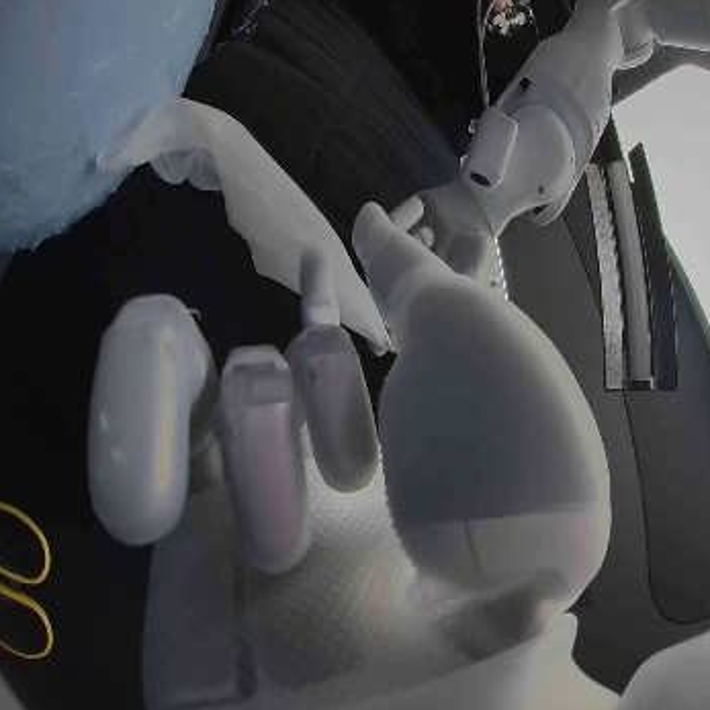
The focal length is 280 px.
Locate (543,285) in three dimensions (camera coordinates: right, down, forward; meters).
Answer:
(1.200, -0.337, 1.468)

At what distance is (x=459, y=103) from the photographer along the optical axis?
7.047ft

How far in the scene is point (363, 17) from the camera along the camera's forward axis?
1628 millimetres

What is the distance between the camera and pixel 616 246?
0.341 metres

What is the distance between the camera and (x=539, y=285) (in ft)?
4.900

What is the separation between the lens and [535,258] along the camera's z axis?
61.51 inches

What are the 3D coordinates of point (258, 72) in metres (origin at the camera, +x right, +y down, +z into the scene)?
(-0.406, -0.875, 0.817)

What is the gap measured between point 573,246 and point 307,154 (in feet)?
5.396

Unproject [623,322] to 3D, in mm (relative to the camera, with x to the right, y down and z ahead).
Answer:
(469, -33, 337)

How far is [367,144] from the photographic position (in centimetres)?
125.5

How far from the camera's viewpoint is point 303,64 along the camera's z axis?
1.018 m

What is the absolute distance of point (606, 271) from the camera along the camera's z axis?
352mm

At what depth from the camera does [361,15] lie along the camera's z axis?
1.623 m
